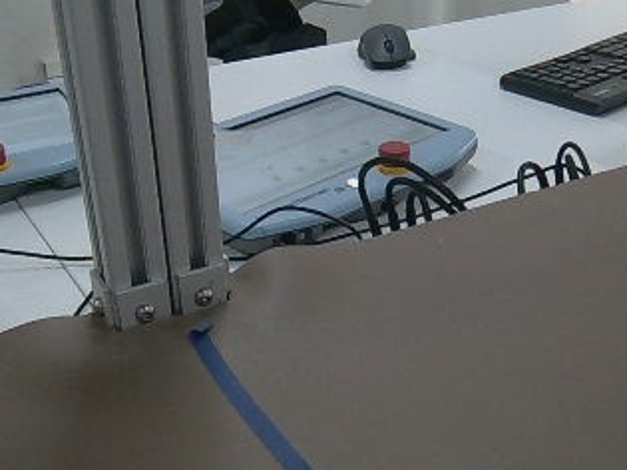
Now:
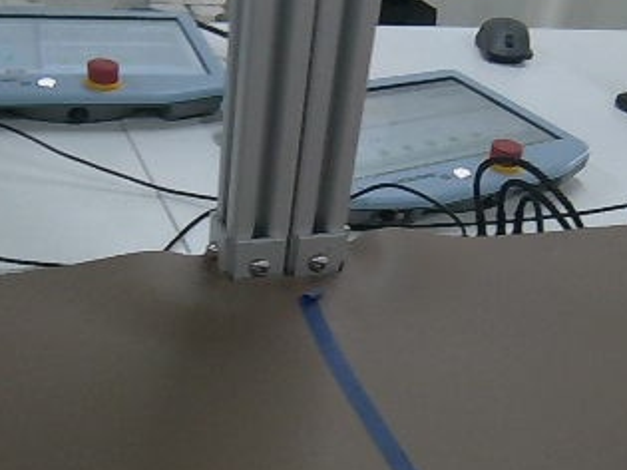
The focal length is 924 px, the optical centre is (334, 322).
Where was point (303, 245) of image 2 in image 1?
[185, 283]
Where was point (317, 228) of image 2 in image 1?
[195, 263]
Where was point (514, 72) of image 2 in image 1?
[400, 75]
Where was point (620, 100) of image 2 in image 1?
[504, 81]
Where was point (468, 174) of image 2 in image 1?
[357, 182]
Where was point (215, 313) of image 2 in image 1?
[107, 367]
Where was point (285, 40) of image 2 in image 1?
[112, 91]
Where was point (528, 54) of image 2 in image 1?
[410, 55]
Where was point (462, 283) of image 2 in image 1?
[350, 288]
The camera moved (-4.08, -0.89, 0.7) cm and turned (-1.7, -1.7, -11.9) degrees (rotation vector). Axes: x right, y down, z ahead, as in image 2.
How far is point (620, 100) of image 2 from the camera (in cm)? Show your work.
Same point in image 1: (504, 81)
Lens distortion: small
Corrected for the turn = (504, 81) rotated by (1.7, 1.7, 11.9) degrees = (583, 94)
Disparity in x = 583 − 620 = -37 px
Pixels from centre = 583 − 334 = 249 px
Depth = (focal length × move right − pixels from centre × move ahead) / disparity = (924 × (-4.08) − 249 × 0.7) / (-37) = (-3769.92 − 174.3) / (-37) = -3944.22 / (-37) = 106.6 cm
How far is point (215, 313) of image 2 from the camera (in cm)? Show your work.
Same point in image 1: (107, 367)
Lens distortion: small
Corrected for the turn = (107, 367) rotated by (1.7, 1.7, 11.9) degrees = (134, 295)
Disparity in x = 134 − 215 = -81 px
Pixels from centre = 134 − 334 = -200 px
Depth = (focal length × move right − pixels from centre × move ahead) / disparity = (924 × (-4.08) − (-200) × 0.7) / (-81) = (-3769.92 − (-140)) / (-81) = -3629.92 / (-81) = 44.8 cm
